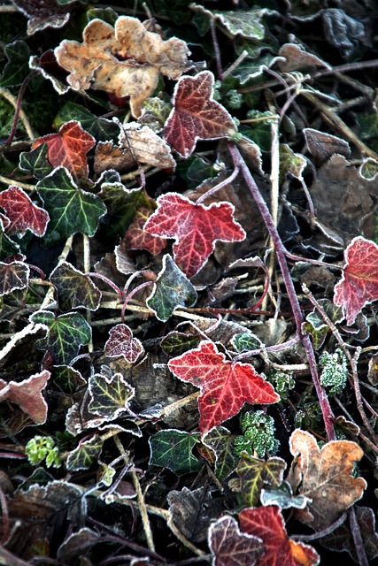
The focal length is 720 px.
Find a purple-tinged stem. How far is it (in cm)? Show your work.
Location: (289, 287)
Opposite edges: (231, 141), (335, 439)
Apparent span = √((335 - 231)² + (439 - 141)²) = 316 px
Physical span ≈ 15.2 cm
Depth = focal length · physical span / apparent span = 720 · 15.2 / 316 = 34.6 cm
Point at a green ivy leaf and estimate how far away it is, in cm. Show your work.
Location: (68, 207)
Opposite edges: (50, 174), (88, 235)
Apparent span = √((88 - 50)² + (235 - 174)²) = 72 px
Physical span ≈ 3.5 cm
Depth = focal length · physical span / apparent span = 720 · 3.5 / 72 = 35.0 cm
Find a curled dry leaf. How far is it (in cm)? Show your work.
Location: (122, 60)
Opposite edges: (55, 55), (189, 64)
Apparent span = √((189 - 55)² + (64 - 55)²) = 134 px
Physical span ≈ 6.8 cm
Depth = focal length · physical span / apparent span = 720 · 6.8 / 134 = 36.5 cm
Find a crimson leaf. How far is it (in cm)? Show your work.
Location: (220, 384)
Opposite edges: (173, 358), (273, 402)
Apparent span = √((273 - 173)² + (402 - 358)²) = 109 px
Physical span ≈ 4.9 cm
Depth = focal length · physical span / apparent span = 720 · 4.9 / 109 = 32.4 cm
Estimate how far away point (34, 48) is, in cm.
38.4
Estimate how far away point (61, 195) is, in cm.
35.8
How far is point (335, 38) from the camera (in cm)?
40.6
